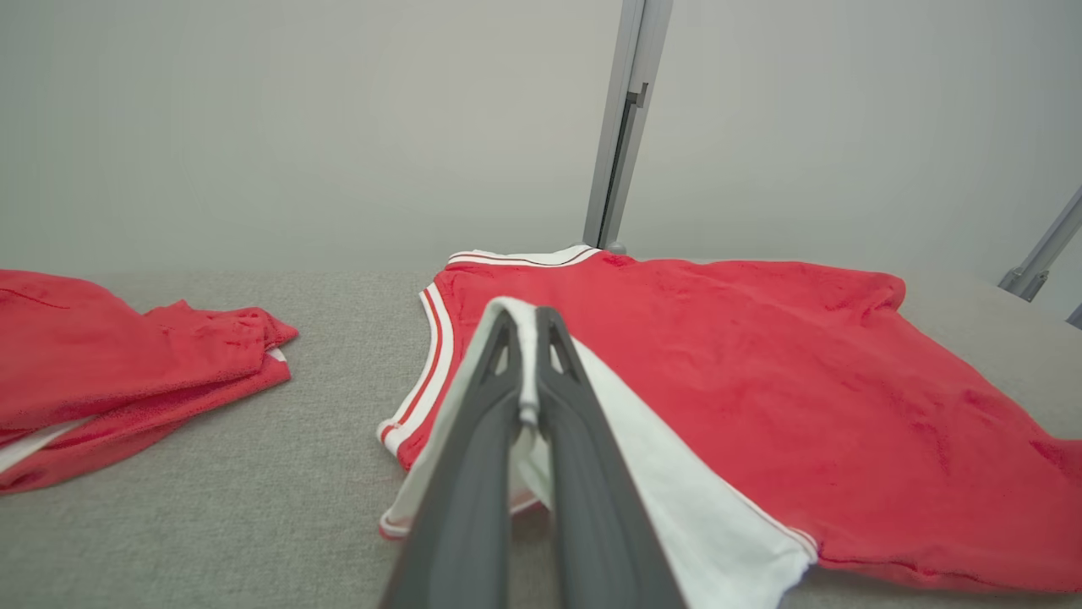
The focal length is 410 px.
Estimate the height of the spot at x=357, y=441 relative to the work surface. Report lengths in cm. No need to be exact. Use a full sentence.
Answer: Measured up from the work surface, the spot at x=357, y=441 is at 0 cm.
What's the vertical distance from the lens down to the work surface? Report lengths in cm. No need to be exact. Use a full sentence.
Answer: The lens's height over the work surface is 19 cm.
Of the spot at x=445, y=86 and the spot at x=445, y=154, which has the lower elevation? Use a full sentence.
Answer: Of the spot at x=445, y=86 and the spot at x=445, y=154, the spot at x=445, y=154 is lower.
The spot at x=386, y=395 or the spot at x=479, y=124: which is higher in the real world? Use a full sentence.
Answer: The one that's higher is the spot at x=479, y=124.
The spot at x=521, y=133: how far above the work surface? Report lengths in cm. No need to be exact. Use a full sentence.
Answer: Measured up from the work surface, the spot at x=521, y=133 is at 5 cm.
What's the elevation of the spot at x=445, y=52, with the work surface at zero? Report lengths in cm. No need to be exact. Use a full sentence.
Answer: Relative to the work surface, the height of the spot at x=445, y=52 is 15 cm.
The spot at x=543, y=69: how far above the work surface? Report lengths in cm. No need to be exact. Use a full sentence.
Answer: Relative to the work surface, the height of the spot at x=543, y=69 is 14 cm.
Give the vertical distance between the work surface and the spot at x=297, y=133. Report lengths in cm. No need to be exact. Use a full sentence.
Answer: The spot at x=297, y=133 is 4 cm above the work surface.
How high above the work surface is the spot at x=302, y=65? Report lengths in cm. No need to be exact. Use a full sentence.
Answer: Relative to the work surface, the height of the spot at x=302, y=65 is 12 cm.
